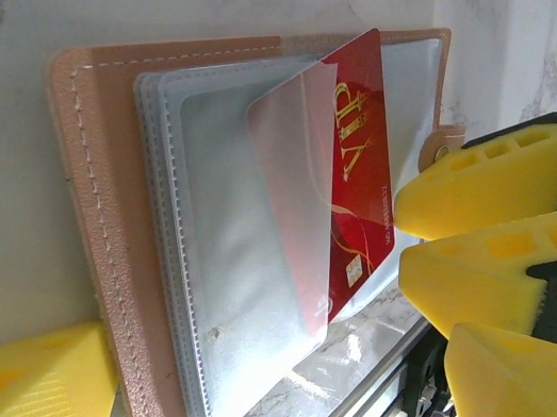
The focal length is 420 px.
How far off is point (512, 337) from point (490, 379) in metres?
0.010

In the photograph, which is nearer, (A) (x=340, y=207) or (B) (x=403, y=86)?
(A) (x=340, y=207)

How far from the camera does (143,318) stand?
0.088m

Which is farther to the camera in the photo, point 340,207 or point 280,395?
point 280,395

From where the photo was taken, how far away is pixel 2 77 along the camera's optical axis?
67mm

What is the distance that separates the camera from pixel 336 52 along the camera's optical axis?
0.106 metres

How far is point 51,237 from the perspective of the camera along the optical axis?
0.260 feet

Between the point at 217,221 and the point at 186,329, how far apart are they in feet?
0.084

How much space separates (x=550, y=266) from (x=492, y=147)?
2.90 inches

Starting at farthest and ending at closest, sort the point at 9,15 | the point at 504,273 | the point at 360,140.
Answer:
the point at 360,140 → the point at 504,273 → the point at 9,15

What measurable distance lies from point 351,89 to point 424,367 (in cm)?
21.3

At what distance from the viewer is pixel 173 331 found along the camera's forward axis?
0.094 meters

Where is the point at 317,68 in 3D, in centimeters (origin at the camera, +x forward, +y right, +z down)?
(10.3, 1.0, -3.4)

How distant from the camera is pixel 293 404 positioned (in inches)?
6.54

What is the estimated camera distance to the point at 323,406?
188mm

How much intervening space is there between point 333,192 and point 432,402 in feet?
0.800

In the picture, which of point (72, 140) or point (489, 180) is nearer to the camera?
point (72, 140)

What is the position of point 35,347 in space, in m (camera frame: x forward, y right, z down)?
(0.076, -0.045, 0.026)

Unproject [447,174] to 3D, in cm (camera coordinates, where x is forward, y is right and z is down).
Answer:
(14.8, 6.0, -1.2)

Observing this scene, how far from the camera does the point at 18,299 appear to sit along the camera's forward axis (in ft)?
0.254

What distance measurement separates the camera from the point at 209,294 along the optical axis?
0.315 ft

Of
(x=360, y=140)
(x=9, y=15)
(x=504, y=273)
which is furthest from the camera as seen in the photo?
(x=360, y=140)
